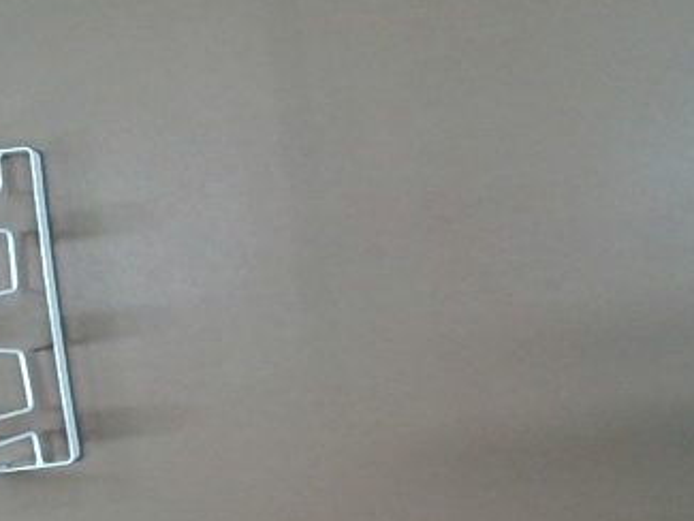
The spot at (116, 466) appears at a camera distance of 58.1 centimetres.
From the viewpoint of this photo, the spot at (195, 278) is 58.3 centimetres away.
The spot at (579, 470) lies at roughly 57.5 centimetres from the camera.
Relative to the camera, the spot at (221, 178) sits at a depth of 58.5 centimetres.
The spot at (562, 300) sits 57.9 centimetres from the camera.
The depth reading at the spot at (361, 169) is 58.3 centimetres.
